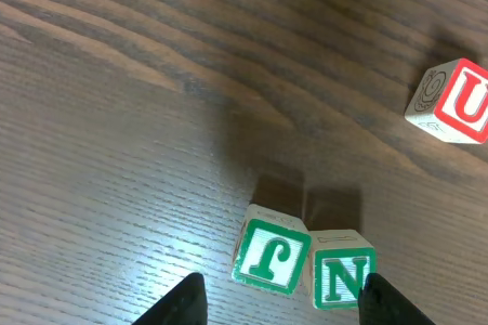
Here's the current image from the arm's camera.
Can the hand, opened 1.3 cm, get around the cube at (272,248)?
(A) No
(B) Yes
A

How much distance separates the camera from the cube at (272,248)?
(A) 15.7 cm
(B) 5.8 cm
(C) 9.6 cm
(D) 3.6 cm
A

